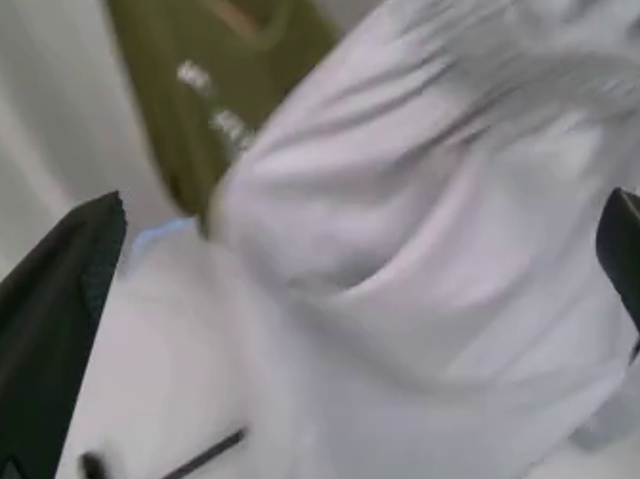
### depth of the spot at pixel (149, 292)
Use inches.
The depth is 56.0 inches.

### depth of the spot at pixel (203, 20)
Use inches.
The depth is 19.7 inches.

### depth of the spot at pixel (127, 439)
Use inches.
The depth is 47.2 inches.

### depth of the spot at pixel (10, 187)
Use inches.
The depth is 48.3 inches.

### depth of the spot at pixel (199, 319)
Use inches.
The depth is 53.5 inches.

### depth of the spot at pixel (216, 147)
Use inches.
The depth is 24.5 inches.

